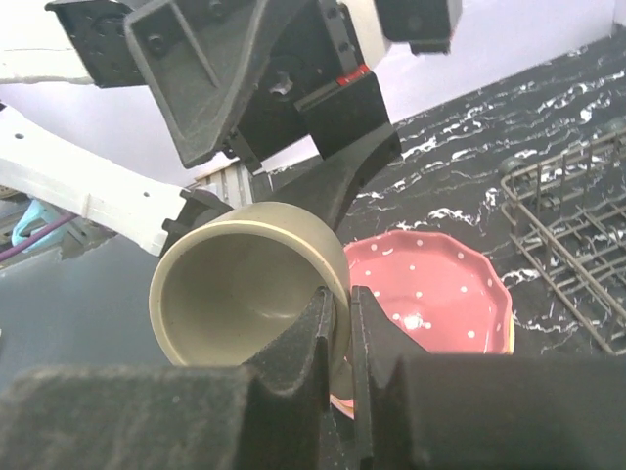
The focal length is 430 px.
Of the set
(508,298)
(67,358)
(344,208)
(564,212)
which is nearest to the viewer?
(344,208)

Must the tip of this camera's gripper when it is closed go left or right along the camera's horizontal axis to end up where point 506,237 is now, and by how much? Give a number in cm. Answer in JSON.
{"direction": "right", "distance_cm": 22.1}

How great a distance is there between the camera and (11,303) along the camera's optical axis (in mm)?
724

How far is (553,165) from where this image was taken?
21.08 inches

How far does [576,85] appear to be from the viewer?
63.3 cm

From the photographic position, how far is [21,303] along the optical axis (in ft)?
2.346

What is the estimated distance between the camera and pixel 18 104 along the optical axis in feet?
2.188

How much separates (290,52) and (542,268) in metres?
0.349

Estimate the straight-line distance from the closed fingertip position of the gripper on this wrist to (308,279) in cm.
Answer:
2.5

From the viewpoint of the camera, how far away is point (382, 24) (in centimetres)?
24.2

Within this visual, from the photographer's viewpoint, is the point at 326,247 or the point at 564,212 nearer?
the point at 326,247

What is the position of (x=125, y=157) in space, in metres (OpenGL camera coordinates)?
(-0.315, 0.131, -0.745)

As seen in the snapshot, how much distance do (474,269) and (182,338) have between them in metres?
0.320

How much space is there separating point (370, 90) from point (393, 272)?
0.226m

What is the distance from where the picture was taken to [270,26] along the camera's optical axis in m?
0.174

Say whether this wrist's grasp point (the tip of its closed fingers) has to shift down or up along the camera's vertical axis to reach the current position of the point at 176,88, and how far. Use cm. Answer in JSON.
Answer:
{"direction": "up", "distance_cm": 7.9}

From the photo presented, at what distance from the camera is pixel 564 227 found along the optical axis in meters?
0.458

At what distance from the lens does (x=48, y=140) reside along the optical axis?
0.433 m

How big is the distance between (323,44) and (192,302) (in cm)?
15.7

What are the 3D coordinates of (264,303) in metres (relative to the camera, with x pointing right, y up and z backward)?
(-0.020, -0.028, -0.180)

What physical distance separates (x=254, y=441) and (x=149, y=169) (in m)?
0.795

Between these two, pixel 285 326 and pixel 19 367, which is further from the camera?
pixel 19 367

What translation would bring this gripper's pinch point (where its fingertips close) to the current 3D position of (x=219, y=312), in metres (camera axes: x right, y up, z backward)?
(-0.041, -0.011, -0.020)

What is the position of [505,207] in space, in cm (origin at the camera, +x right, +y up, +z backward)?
(22.3, 3.2, -47.5)

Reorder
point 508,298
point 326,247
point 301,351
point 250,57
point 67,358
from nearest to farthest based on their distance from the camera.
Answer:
point 301,351
point 326,247
point 250,57
point 508,298
point 67,358

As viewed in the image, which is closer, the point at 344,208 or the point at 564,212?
the point at 344,208

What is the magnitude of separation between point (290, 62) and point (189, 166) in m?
0.113
